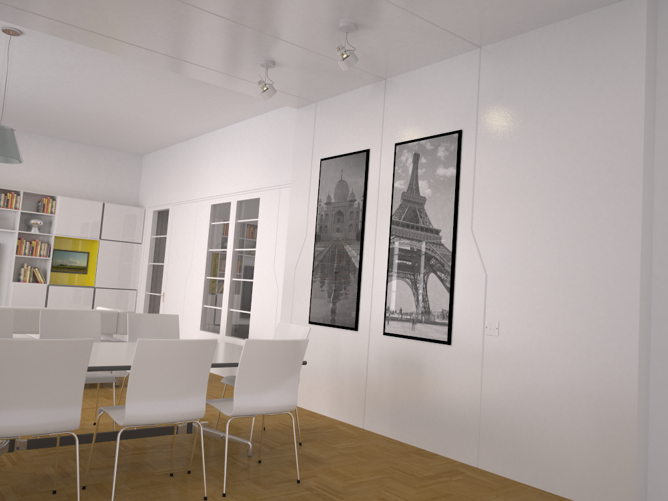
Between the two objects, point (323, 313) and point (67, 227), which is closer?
point (323, 313)

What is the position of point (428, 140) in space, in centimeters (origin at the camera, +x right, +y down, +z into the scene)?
(83, -97, 518)

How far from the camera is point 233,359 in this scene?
4173mm

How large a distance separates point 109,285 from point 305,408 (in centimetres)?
554

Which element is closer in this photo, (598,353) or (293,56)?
(598,353)

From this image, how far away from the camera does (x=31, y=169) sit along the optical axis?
987 centimetres

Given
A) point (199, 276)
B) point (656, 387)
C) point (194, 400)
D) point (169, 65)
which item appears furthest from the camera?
point (199, 276)

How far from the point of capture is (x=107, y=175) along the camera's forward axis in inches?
419

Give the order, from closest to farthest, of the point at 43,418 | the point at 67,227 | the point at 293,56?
the point at 43,418 → the point at 293,56 → the point at 67,227

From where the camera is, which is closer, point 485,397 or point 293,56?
point 485,397

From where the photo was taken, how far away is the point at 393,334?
17.4 feet

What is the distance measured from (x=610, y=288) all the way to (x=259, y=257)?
458 cm

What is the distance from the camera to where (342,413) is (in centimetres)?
574

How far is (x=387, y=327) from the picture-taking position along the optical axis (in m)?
5.35

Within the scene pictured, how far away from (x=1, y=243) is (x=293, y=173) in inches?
222

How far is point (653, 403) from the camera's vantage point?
372cm

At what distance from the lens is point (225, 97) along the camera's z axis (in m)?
7.18

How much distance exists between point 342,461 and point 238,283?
3.95 m

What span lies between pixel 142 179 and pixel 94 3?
6.71m

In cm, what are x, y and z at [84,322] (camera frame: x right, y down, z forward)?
(-208, 60, 493)

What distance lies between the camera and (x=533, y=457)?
415cm

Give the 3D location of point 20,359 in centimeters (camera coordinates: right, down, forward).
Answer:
(-148, 51, 281)

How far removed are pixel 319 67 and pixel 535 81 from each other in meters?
2.04
